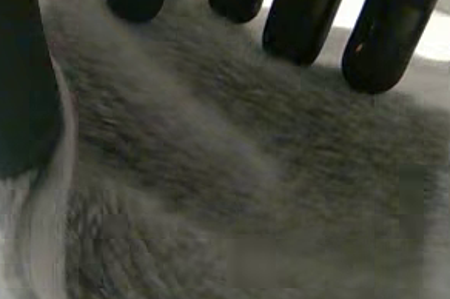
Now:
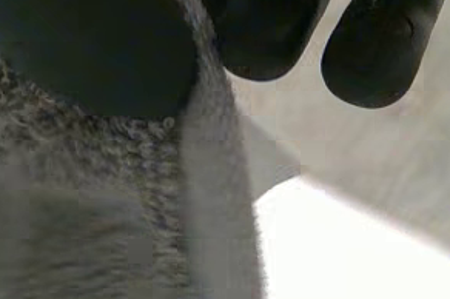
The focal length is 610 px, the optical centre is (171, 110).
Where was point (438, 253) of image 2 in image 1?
out of view
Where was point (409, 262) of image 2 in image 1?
out of view
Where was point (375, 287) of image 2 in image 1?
out of view
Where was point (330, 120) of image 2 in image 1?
out of view
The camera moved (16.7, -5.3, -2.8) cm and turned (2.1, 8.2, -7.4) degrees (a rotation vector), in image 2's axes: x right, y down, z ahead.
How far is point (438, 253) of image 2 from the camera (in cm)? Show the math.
Same point in image 1: out of view, so can't triangulate
Depth: about 60.6 cm
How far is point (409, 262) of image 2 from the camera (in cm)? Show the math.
Same point in image 1: out of view, so can't triangulate
Depth: about 56.5 cm
